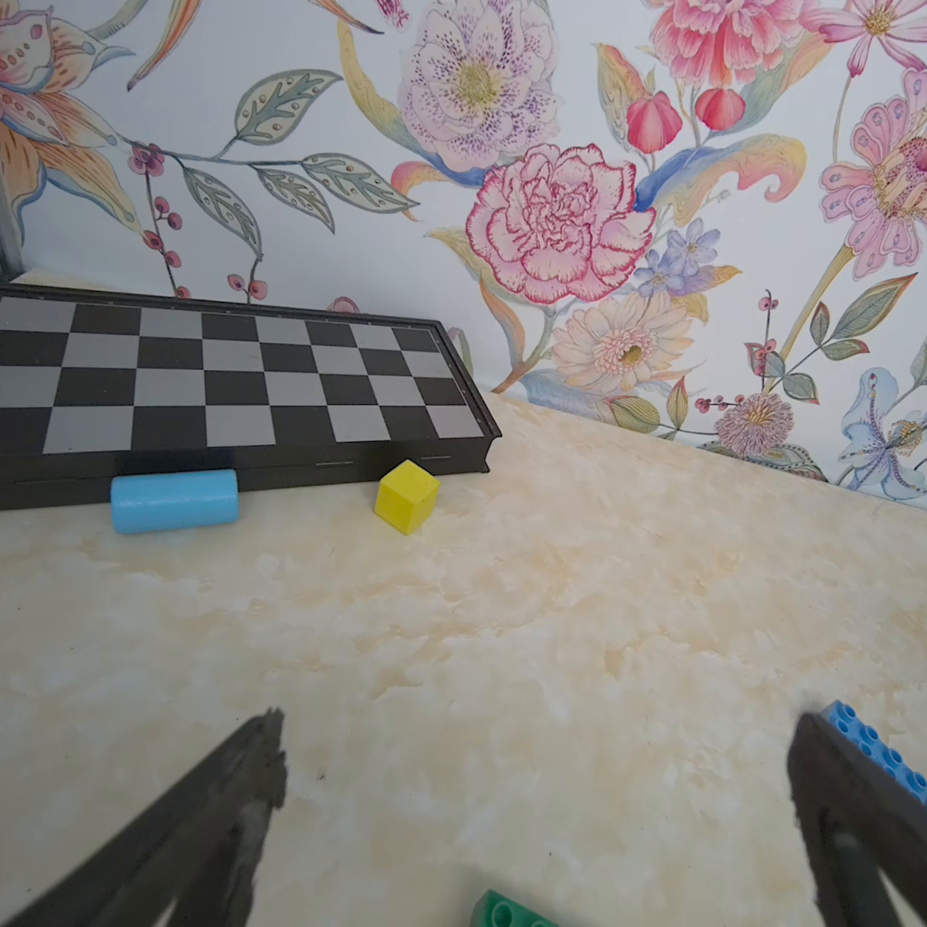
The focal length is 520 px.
- the blue cylinder offset left or right of the gripper: 20 centimeters to the left
- claw tip to the yellow cube distance: 25 centimeters
- camera-to-blue cylinder distance: 28 centimeters
- the chessboard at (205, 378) L-R distance from jaws: 21 centimeters to the left
